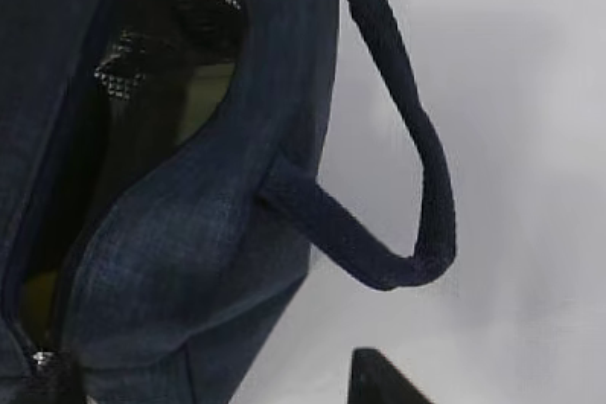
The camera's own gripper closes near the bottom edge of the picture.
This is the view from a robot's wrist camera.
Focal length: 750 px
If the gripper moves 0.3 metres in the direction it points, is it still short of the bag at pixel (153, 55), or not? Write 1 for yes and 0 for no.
1
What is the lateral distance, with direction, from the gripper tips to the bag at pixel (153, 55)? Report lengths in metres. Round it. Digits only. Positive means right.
-0.03
